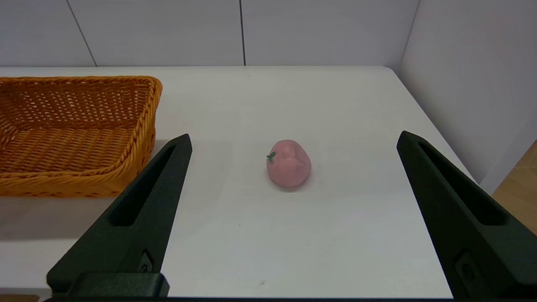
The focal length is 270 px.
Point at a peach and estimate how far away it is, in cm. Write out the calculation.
Location: (288, 160)
Opposite edges: (272, 149), (304, 181)
Size in the image = √((304 − 272)² + (181 − 149)²) = 45 px
Physical size ≈ 7.6 cm
Depth = focal length × physical size / size in the image = 270 × 7.6 / 45 = 45.6 cm
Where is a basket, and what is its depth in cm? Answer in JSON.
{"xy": [77, 121], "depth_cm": 56.6}
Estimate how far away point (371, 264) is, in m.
0.364
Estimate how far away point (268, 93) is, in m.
0.697
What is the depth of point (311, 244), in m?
0.389
